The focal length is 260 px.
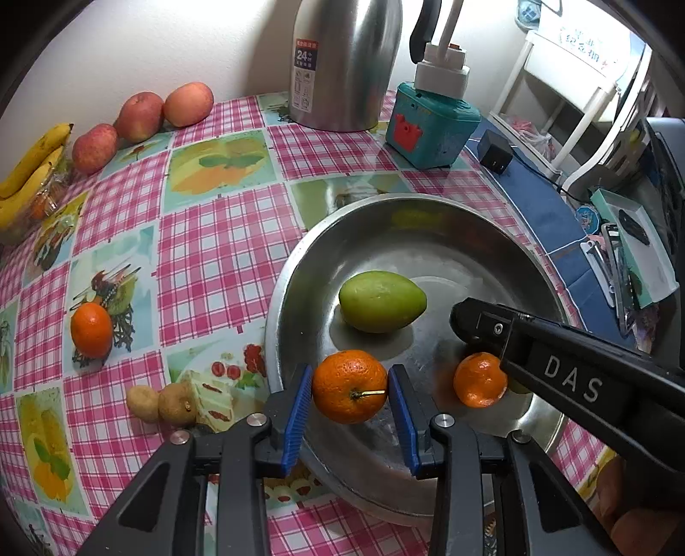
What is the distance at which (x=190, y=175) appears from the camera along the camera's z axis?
209mm

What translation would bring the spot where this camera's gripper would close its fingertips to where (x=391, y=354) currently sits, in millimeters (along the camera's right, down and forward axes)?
(29, 0, 39)

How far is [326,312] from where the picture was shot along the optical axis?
17.2cm

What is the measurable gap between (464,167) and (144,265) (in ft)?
1.206

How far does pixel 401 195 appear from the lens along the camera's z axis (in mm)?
188

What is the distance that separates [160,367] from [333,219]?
0.507 ft

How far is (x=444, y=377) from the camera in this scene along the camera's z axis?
0.551ft

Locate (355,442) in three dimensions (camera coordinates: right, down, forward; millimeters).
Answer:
(5, 84, 140)

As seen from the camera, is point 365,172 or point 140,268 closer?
point 140,268

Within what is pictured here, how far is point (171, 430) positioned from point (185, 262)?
0.122m

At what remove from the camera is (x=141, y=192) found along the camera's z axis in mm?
193

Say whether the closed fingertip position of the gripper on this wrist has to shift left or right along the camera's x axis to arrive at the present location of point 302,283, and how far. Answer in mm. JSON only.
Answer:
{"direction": "left", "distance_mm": 26}

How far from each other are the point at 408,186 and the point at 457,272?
103mm

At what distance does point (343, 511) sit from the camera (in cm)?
12.2

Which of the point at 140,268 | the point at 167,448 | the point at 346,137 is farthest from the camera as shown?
the point at 346,137

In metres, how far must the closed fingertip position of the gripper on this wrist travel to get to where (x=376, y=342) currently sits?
0.046

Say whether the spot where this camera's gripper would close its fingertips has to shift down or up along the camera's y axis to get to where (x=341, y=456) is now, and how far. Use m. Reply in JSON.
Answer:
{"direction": "down", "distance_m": 0.049}

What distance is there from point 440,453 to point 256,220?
200mm

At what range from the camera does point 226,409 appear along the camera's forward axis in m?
0.139

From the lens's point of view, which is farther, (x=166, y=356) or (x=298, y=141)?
(x=298, y=141)

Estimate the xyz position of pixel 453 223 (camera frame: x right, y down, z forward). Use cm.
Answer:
(9.0, -6.5, 20.2)

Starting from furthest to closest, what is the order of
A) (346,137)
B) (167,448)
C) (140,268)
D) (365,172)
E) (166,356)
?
(346,137) > (365,172) > (140,268) > (166,356) > (167,448)

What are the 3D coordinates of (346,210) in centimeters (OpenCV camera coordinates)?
(0.0, -6.2, 17.3)

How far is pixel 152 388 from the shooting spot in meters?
0.134

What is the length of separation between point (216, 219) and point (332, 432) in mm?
184

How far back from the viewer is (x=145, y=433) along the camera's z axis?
0.119 meters
